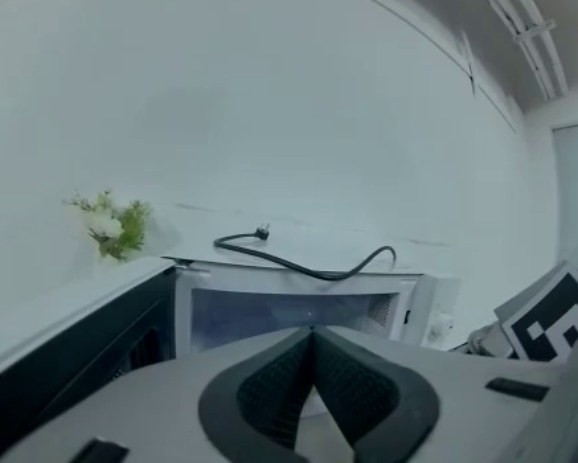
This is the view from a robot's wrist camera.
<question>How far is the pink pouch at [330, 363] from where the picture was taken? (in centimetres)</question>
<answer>This photo doesn't show any pink pouch.</answer>
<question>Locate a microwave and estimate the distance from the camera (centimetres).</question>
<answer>[295, 310], 51.7 cm</answer>
